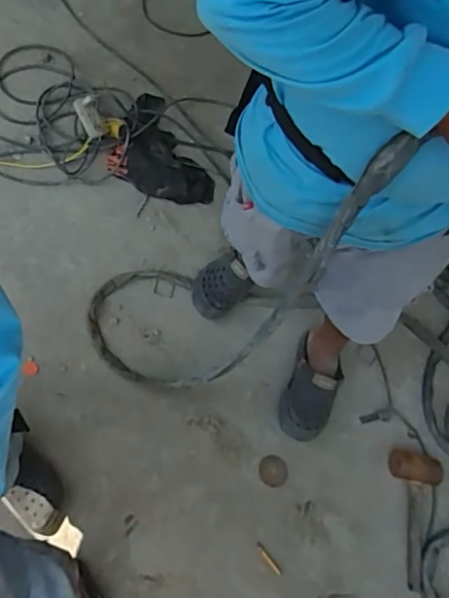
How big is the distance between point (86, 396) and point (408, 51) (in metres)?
1.13

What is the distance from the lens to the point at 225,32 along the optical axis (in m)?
0.48

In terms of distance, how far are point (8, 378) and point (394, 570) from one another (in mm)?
1310

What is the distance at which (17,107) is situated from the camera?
4.940ft

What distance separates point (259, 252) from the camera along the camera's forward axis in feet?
3.15

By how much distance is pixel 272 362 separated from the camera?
145.6 centimetres

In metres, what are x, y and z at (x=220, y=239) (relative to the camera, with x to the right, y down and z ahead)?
(-0.024, -0.178, 1.513)

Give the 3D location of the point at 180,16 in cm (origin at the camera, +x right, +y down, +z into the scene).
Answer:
(-15.2, -95.7, 169.9)

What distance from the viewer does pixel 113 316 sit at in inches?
56.20

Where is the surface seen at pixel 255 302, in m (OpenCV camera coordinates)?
(0.064, -0.009, 1.478)

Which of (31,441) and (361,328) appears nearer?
(361,328)

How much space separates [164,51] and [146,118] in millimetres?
327

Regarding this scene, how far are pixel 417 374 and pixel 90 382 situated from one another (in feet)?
2.74

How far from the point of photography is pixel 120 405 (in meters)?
1.38

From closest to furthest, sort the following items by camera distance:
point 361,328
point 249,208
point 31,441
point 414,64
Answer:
1. point 414,64
2. point 249,208
3. point 361,328
4. point 31,441

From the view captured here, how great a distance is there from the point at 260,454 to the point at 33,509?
1.734 feet

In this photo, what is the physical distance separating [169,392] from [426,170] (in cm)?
90.5

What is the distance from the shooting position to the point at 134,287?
1454 millimetres

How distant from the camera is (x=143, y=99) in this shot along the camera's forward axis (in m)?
1.58

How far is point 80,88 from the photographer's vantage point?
154.8cm

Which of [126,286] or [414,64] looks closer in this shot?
[414,64]

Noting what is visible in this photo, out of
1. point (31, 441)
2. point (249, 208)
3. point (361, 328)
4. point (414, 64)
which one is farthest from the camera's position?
point (31, 441)
